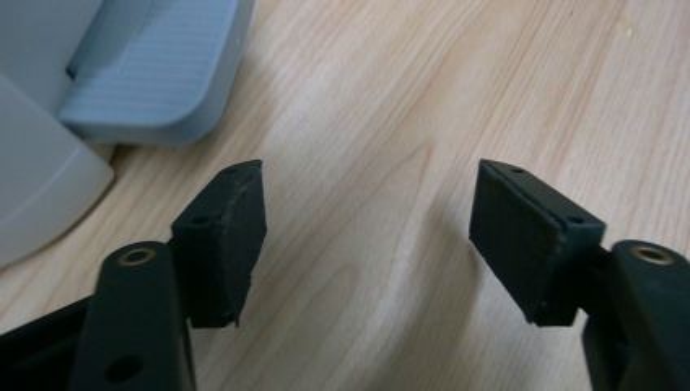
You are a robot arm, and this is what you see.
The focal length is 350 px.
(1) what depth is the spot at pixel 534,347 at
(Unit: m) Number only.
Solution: 0.100
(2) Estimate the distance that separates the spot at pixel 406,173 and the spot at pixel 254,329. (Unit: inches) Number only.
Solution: 2.7
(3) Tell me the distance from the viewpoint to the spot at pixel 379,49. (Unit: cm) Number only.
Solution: 13.9
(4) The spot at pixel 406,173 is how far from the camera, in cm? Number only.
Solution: 11.9
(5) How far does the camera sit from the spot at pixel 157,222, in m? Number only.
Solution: 0.111
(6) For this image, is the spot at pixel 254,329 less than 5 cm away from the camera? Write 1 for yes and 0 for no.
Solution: 0
